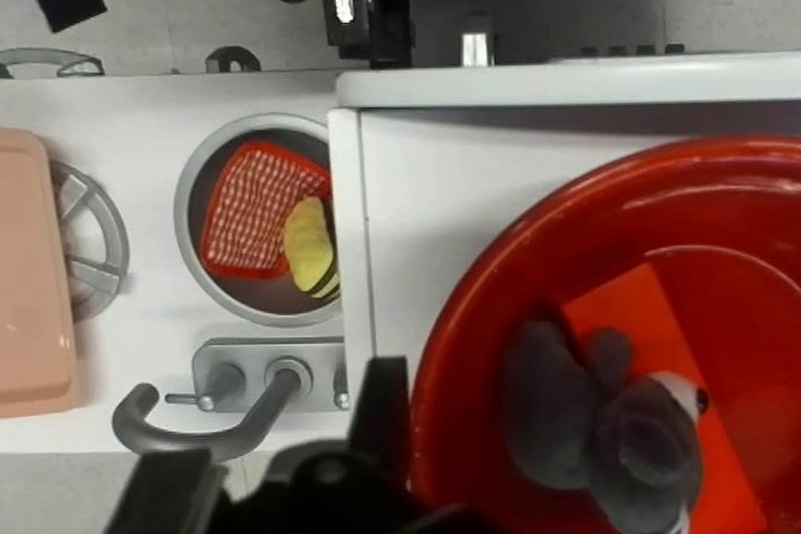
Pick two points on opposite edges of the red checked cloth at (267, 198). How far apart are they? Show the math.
True size: about 10.7 cm
Endpoints: (229, 275), (291, 151)
Size in the image = sqrt((291 - 229)^2 + (275 - 151)^2) = 139 px
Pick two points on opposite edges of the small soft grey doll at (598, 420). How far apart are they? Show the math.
True size: about 6.3 cm
Endpoints: (503, 362), (700, 482)
Size in the image = sqrt((700 - 503)^2 + (482 - 362)^2) = 231 px
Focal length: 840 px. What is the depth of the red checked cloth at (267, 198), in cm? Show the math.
Distance = focal length * true size / size in the image = 840 * 10.7 / 139 = 64.7 cm
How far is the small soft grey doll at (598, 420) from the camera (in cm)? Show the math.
Distance = focal length * true size / size in the image = 840 * 6.3 / 231 = 22.9 cm
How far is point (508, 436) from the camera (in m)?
0.24
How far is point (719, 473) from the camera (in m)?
0.25
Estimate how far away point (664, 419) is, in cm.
21.0
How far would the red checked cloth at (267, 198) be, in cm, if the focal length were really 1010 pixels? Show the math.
Distance = focal length * true size / size in the image = 1010 * 10.7 / 139 = 77.7 cm
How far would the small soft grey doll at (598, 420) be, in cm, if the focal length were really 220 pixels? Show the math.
Distance = focal length * true size / size in the image = 220 * 6.3 / 231 = 6.0 cm
